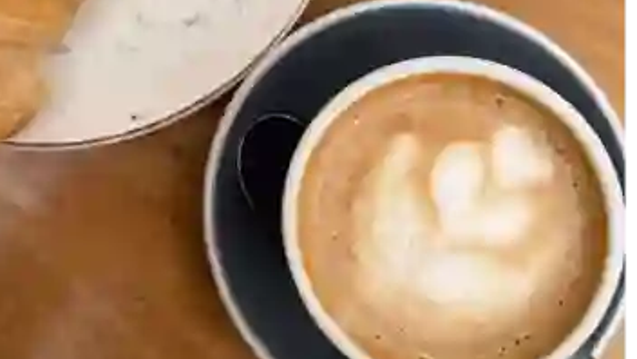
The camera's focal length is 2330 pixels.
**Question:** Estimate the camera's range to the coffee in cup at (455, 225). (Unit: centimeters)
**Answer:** 69.1

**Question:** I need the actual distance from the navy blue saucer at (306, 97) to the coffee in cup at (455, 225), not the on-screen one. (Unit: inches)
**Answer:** 2.9

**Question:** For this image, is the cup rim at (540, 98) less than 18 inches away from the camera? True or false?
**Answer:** false

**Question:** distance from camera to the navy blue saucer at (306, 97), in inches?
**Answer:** 29.1

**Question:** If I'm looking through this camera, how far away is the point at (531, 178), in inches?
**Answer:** 27.4

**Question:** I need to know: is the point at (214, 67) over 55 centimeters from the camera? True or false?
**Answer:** true

